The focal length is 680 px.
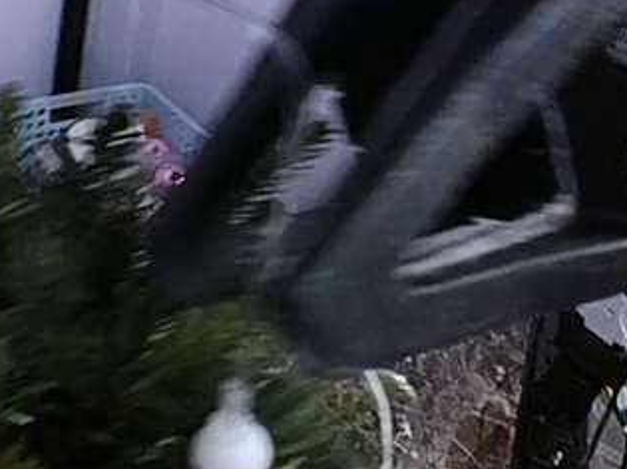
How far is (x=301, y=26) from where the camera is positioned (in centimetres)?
12.9

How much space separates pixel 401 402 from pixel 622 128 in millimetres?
582

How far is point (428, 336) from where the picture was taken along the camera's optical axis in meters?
0.089

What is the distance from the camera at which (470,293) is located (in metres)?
0.091

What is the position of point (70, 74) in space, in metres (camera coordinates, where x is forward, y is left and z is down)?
(0.950, 0.361, -0.233)

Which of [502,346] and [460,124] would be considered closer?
[460,124]

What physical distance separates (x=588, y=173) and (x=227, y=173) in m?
0.063

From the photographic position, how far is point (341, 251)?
3.10 inches

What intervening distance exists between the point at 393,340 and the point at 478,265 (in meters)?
0.017

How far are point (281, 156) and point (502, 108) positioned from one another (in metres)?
0.051

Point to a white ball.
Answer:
(231, 448)

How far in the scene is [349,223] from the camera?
0.079m

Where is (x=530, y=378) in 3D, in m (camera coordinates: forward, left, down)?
(0.730, -0.242, 0.164)

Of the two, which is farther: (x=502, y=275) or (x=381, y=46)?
(x=381, y=46)

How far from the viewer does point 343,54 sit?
0.136 meters

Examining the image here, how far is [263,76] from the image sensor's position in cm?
12.4

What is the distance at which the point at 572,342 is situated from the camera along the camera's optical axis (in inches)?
24.59
